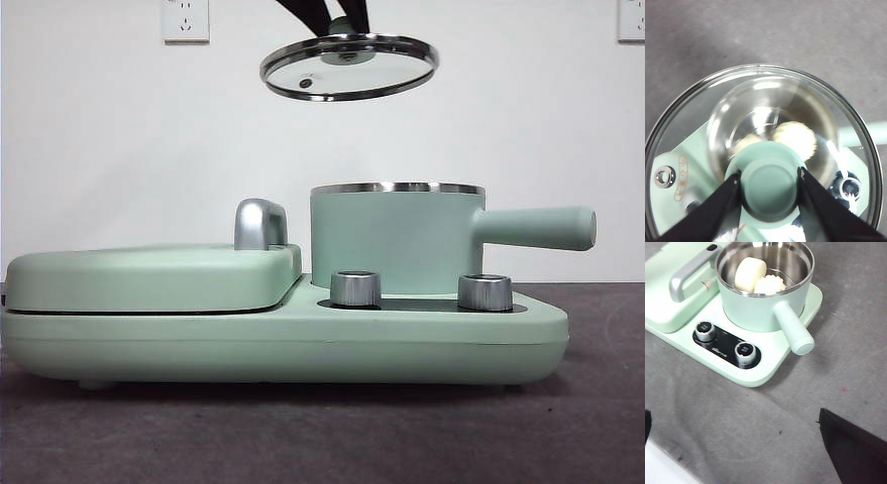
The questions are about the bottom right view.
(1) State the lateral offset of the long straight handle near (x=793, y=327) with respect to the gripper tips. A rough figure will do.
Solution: The left/right displacement of the long straight handle near (x=793, y=327) relative to the tool tip is 0.08 metres to the right.
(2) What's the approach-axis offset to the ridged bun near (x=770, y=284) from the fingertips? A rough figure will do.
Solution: Depth-wise, along the approach, the ridged bun near (x=770, y=284) lies in front of the fingers by 0.29 metres.
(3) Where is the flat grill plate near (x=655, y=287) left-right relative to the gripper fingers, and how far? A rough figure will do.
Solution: I need to move sideways to line up with the flat grill plate near (x=655, y=287), and the move is 0.15 metres to the left.
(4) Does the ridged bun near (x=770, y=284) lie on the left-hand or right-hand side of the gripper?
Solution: Horizontally, the ridged bun near (x=770, y=284) is offset from the gripper to the right.
